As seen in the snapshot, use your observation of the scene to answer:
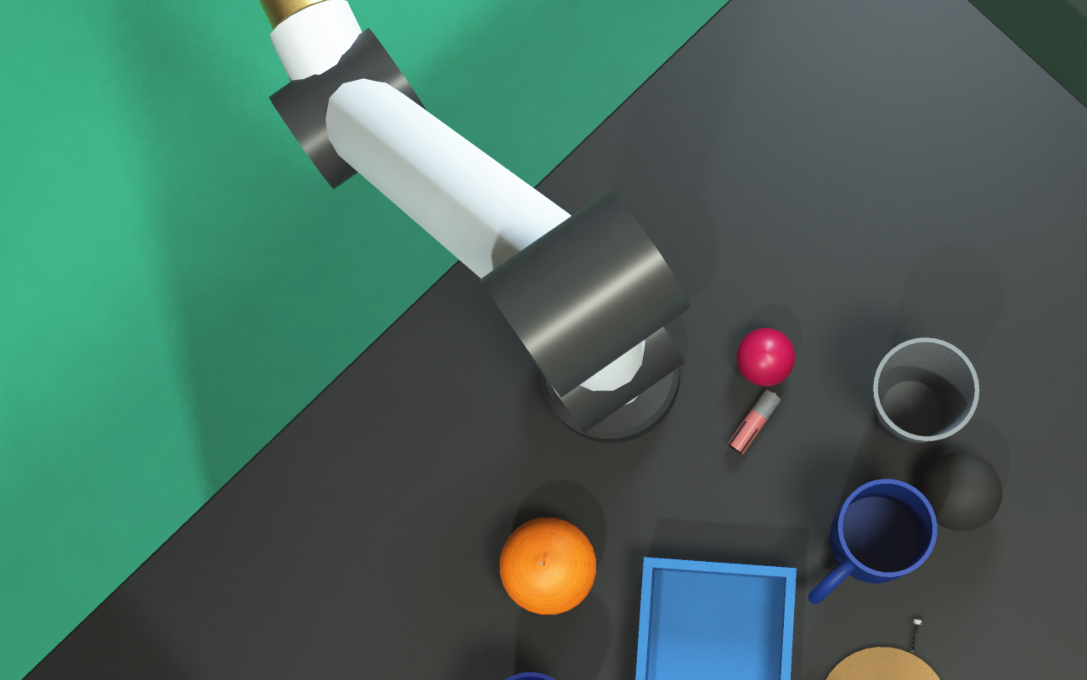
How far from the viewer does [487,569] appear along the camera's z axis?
1354mm

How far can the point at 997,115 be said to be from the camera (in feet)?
4.505

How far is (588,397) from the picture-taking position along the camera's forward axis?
122.9 cm

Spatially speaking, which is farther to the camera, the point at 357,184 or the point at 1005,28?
the point at 357,184

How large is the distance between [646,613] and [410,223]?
1105 millimetres

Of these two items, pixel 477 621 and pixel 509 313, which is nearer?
pixel 509 313

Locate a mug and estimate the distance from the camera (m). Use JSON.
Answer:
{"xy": [879, 535], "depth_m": 1.325}

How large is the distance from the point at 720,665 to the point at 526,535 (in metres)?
0.173

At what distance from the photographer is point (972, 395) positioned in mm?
1234

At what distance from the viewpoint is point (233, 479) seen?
54.56 inches

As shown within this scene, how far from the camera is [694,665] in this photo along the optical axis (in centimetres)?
132.4

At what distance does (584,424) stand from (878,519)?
0.798 ft

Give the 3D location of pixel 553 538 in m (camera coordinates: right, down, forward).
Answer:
(0.007, 0.141, 1.293)

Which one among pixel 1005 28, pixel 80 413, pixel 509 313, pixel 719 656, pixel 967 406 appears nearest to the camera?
pixel 509 313

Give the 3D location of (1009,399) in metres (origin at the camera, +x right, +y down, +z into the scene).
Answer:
(0.342, 0.043, 1.336)

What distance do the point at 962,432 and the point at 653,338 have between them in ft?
0.874

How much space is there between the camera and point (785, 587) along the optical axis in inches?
51.36

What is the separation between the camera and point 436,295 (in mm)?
1394

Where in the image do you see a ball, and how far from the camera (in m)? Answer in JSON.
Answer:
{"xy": [765, 357], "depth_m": 1.317}
